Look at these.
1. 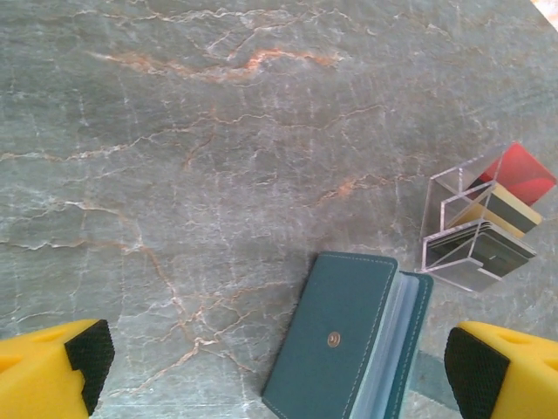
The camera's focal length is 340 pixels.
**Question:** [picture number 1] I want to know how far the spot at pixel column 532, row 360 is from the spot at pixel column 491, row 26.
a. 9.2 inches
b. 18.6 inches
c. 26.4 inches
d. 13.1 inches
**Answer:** b

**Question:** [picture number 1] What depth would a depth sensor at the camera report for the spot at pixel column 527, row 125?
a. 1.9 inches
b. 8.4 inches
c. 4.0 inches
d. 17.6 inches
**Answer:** d

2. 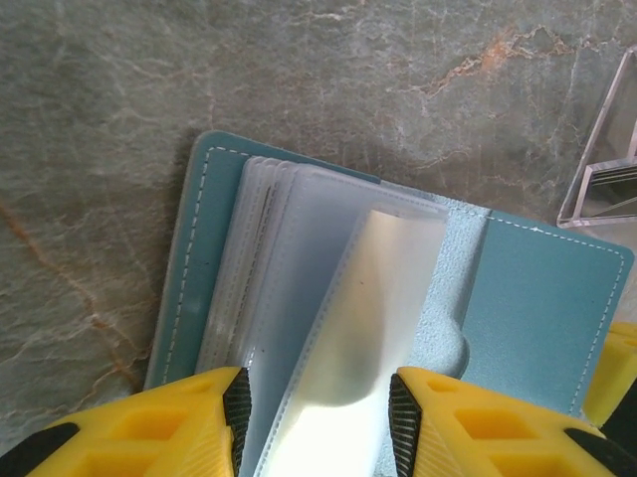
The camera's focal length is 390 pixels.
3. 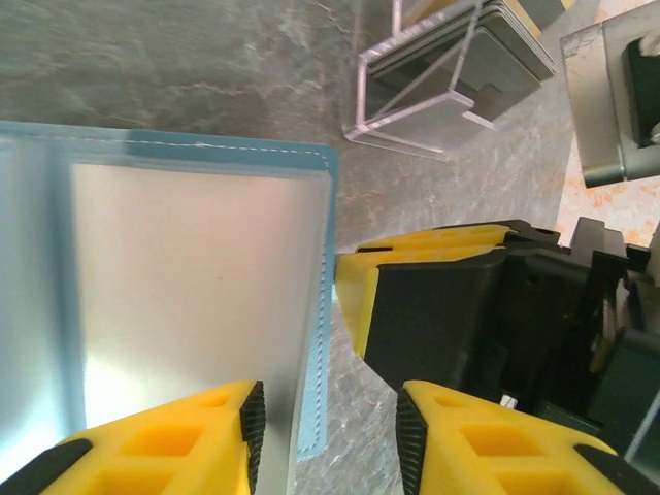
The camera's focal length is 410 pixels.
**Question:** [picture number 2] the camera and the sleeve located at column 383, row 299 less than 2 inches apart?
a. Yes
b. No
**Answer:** b

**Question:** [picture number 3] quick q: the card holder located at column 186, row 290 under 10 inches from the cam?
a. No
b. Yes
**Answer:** b

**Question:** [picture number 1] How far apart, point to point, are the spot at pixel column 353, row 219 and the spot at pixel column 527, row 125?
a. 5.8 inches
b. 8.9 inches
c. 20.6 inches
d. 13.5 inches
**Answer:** d

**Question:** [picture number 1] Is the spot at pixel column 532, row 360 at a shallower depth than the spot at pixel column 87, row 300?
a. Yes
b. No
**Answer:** a

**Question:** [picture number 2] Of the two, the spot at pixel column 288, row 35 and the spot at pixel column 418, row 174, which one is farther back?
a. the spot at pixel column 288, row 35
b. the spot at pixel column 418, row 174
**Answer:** b

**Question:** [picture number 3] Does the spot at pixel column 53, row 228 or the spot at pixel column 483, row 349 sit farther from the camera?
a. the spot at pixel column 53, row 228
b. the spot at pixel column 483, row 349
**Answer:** b

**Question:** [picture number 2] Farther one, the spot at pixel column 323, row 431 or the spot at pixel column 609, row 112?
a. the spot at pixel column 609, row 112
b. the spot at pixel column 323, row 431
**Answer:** a

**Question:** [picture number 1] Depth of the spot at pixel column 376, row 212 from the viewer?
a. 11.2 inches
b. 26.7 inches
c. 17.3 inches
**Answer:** a

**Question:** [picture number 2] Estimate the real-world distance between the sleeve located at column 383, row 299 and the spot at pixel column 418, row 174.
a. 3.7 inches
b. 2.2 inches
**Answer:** b

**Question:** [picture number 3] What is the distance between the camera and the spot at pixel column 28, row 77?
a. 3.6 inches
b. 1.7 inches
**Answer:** a

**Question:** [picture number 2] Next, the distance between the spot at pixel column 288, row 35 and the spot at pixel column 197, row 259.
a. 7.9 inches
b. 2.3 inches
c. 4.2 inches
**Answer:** b

